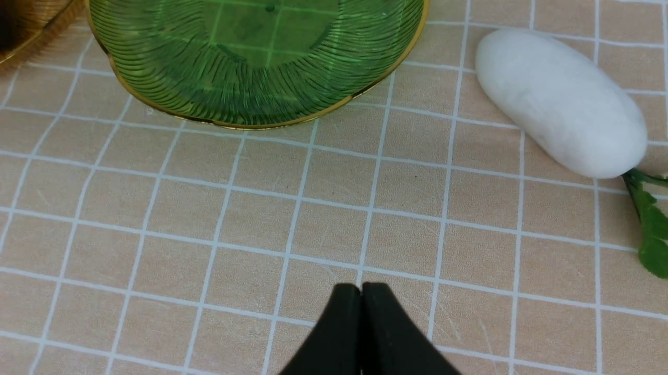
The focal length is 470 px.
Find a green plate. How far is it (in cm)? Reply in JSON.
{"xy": [251, 63], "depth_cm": 36.8}
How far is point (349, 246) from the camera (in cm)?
31.6
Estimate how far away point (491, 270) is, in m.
0.309
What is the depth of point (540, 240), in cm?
31.4
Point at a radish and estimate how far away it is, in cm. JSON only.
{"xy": [558, 98], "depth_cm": 30.6}
